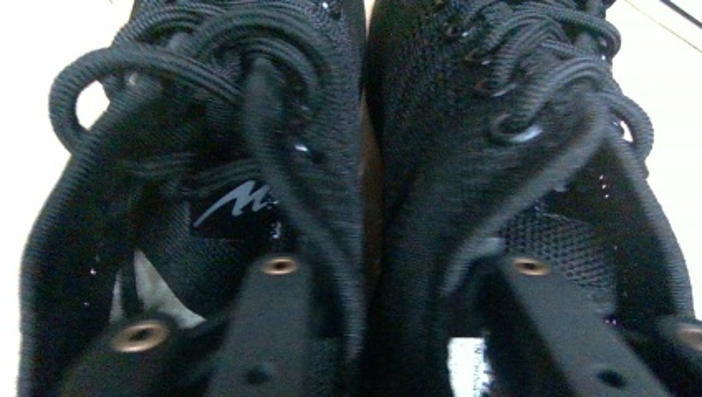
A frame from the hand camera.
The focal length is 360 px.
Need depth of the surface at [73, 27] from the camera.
18.5 centimetres

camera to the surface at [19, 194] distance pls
16.8 centimetres

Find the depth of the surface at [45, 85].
17.8 centimetres

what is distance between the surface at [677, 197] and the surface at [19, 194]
31.8 centimetres

